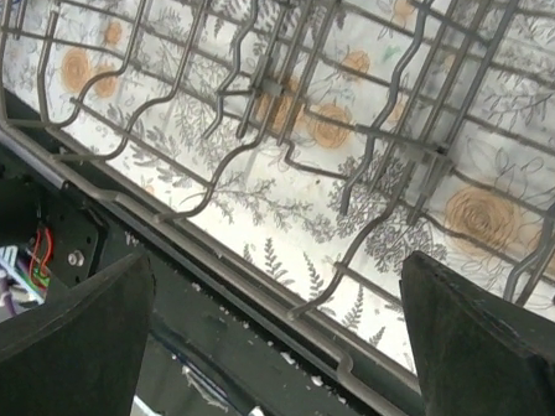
What's the straight distance from point column 258, row 312 over to point column 190, row 66? Report lengths in cm. 18.5 centimeters
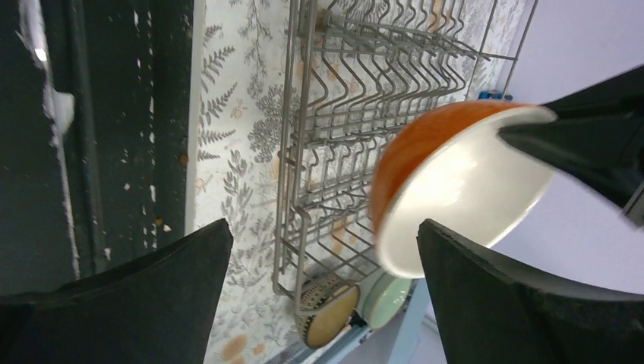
What's the straight distance from point column 88, row 265 over to point column 554, row 304? Report lengths in cm. 30.7 centimeters
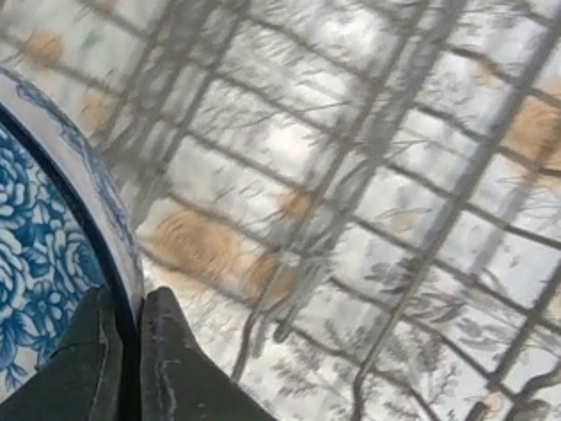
What's the straight distance from point column 295, row 0 over to point column 364, row 100? Report lengths in cm. 5.5 centimeters
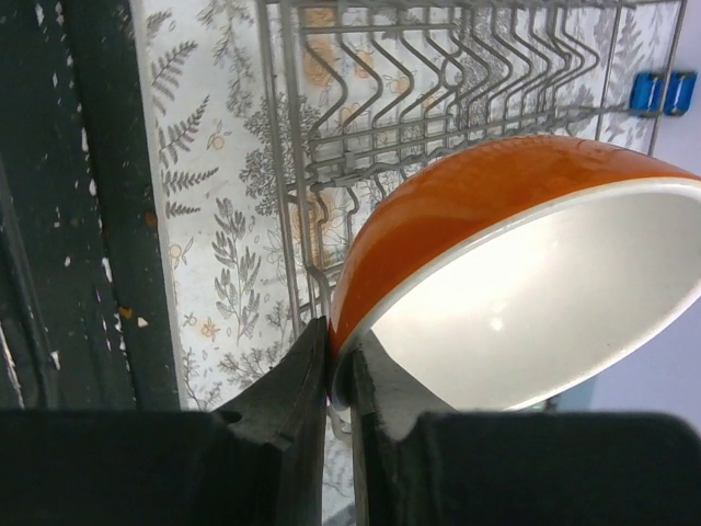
What's the straight distance from point column 423, row 203 over to point column 0, row 354? Report lengths in cm. 25.5 centimeters
